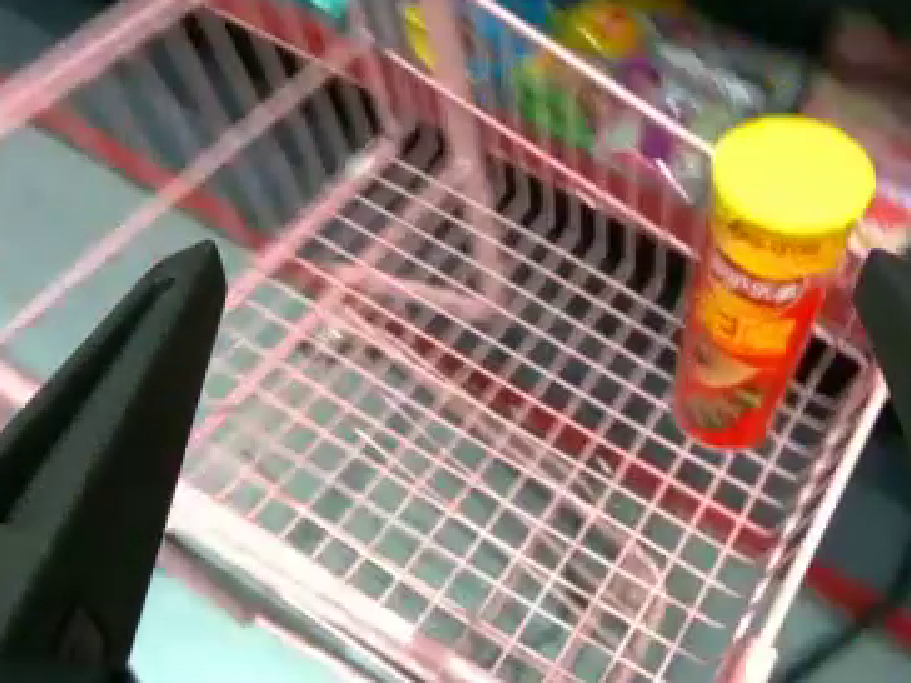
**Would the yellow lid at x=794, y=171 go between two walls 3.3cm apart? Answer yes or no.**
no

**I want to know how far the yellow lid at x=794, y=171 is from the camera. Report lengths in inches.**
around 14.4in

